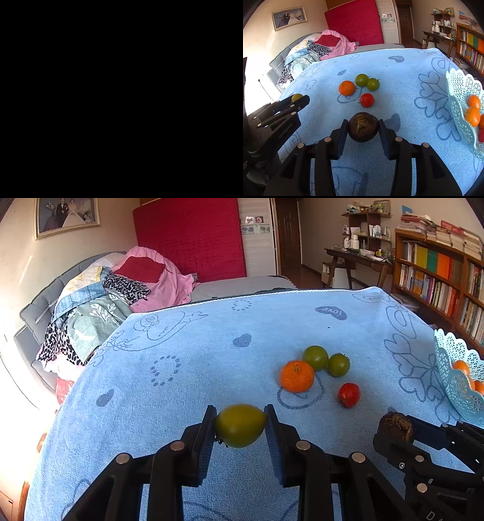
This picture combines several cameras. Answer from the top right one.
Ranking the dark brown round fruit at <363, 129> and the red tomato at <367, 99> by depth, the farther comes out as the red tomato.
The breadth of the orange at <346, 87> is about 4 centimetres.
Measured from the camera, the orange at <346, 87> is 21 centimetres away.
